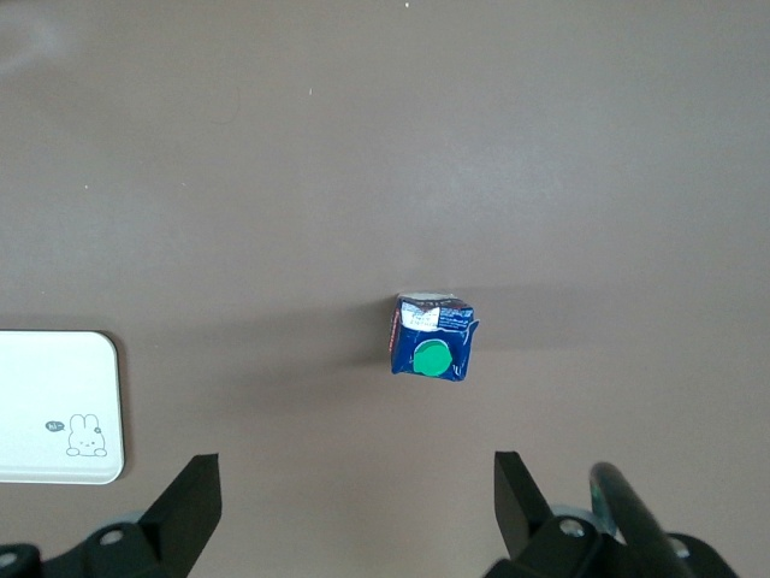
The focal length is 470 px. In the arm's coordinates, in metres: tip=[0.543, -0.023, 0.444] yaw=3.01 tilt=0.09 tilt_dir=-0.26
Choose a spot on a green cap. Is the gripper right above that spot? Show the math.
Green cap: at (431, 354)
Going straight down, the gripper lands at: (397, 327)
Gap right in the image ≈ 0.030 m
Gap up in the image ≈ -0.021 m
Image right, in the arm's axes = (cos(yaw), sin(yaw)) = (cos(3.01), sin(3.01)) = (-0.991, 0.131)
Image up, in the arm's axes = (-sin(yaw), cos(yaw)) = (-0.131, -0.991)
Move = gap right * image right + gap up * image up = 0.030 * (-0.991, 0.131) + (-0.021) * (-0.131, -0.991) = (-0.027, 0.025) m
New position = tip + move = (0.543, -0.023) + (-0.027, 0.025) = (0.516, 0.002) m
Distance to move = sqrt((-0.027)^2 + 0.025^2) = 0.037 m
Lined up (within 0.02 m)? 0.037 >= 0.02, so no
